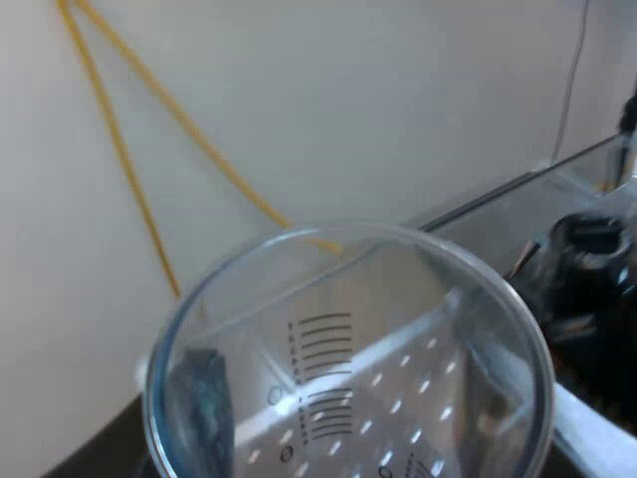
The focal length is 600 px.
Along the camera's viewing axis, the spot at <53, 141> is 834mm out.
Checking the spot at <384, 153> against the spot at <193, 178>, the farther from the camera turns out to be the spot at <384, 153>.
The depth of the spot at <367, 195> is 1250mm.
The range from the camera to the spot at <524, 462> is 88mm.
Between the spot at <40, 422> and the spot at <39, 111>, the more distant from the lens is the spot at <40, 422>.
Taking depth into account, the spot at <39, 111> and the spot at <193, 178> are 255mm apart.
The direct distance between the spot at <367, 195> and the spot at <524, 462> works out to 1173mm.
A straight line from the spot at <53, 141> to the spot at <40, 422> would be 504mm long.
